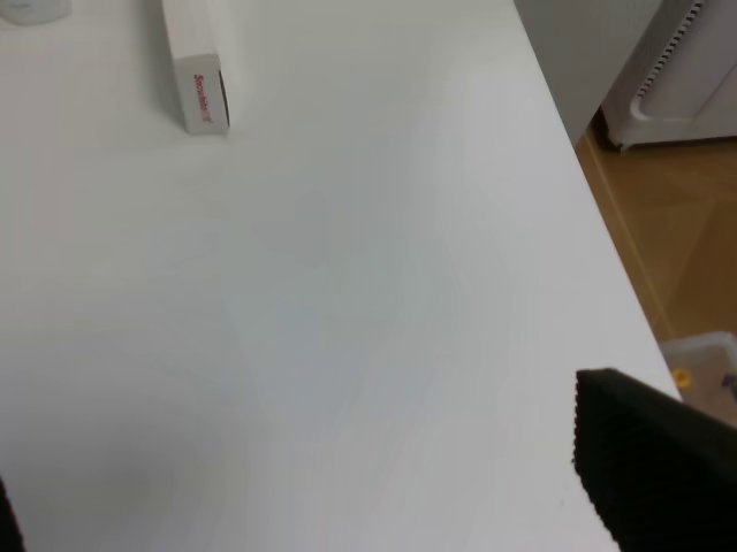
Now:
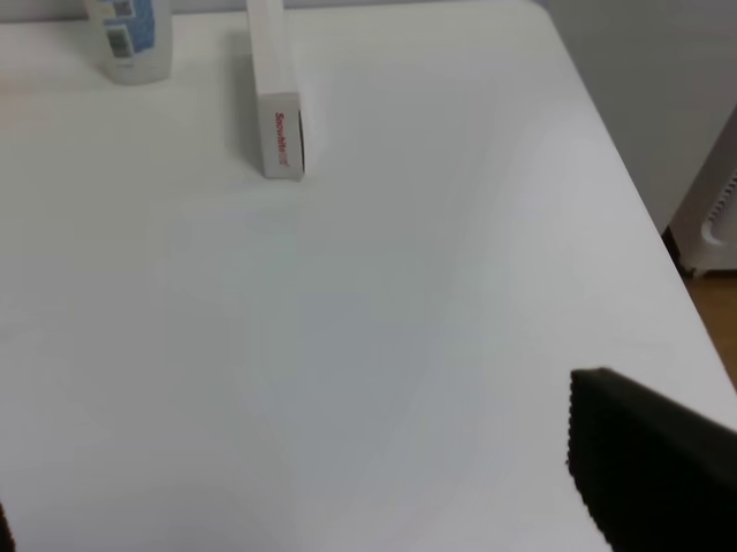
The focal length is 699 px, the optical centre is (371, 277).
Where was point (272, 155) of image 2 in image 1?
[193, 115]
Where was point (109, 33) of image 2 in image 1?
out of view
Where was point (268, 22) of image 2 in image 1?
out of view
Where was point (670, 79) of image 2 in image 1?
out of view
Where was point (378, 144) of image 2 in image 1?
[304, 91]
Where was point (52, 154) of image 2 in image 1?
out of view
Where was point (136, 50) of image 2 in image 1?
out of view
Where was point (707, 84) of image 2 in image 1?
out of view
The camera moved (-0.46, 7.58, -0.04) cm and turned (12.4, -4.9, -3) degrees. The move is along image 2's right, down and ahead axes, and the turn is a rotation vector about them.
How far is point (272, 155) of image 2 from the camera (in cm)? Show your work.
Match in image 1: (193, 115)
Lens distortion: small
With the camera's turn undone = (193, 115) rotated by (-12.4, 4.9, 3) degrees = (264, 263)
Shift in y = 263 − 155 = 108 px
Pixels from centre = 263 − 277 = -14 px
Depth = (focal length × move down − pixels from centre × move ahead) / shift = (699 × 7.58 − (-14) × (-0.04)) / 108 = (5298.42 − 0.56) / 108 = 5297.86 / 108 = 49.1 cm
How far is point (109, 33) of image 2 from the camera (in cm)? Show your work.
Match in image 1: out of view, so can't triangulate
Depth by eye ≈ 55.2 cm
